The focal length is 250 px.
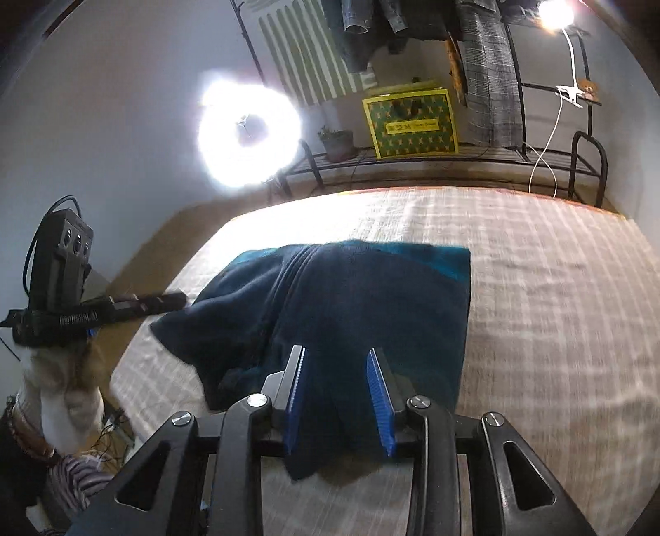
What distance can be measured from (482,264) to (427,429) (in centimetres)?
33.3

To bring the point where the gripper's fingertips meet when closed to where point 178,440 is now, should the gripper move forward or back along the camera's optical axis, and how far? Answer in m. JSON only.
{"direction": "back", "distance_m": 0.075}

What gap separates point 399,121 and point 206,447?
1.078 m

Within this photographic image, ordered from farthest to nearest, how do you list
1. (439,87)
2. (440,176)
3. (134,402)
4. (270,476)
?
(440,176) → (439,87) → (134,402) → (270,476)

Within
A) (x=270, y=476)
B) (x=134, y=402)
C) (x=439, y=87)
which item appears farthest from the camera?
(x=439, y=87)

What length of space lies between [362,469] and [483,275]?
0.951 ft

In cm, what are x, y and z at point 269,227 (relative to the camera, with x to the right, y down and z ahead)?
(-15.7, -13.8, 60.8)

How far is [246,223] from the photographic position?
686 mm

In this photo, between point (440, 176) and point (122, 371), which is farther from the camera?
point (440, 176)

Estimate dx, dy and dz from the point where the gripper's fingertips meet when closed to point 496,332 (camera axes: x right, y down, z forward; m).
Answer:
(0.192, 0.022, 0.124)

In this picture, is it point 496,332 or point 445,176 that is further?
point 445,176

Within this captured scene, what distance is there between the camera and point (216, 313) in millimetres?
248

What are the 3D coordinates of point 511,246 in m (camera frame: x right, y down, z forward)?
(0.285, -0.058, 0.332)

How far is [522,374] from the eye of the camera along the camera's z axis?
20.7cm

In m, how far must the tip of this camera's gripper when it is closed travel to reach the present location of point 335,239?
0.361

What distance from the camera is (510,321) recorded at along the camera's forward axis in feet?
0.834

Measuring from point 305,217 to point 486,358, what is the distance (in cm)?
47.5

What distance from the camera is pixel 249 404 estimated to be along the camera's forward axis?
74 mm

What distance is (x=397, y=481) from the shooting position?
0.181 m

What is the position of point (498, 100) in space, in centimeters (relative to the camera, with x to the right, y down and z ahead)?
(54.6, -59.9, 53.7)

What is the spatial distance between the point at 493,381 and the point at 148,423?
1.704 ft

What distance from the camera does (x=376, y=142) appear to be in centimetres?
93.9

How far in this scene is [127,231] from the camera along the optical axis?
189.7 centimetres

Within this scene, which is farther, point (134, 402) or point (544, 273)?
point (134, 402)

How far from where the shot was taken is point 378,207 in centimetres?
50.8

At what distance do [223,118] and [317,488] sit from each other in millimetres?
868

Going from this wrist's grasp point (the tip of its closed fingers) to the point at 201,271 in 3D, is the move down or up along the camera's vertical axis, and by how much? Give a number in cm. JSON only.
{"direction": "up", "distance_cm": 6.6}
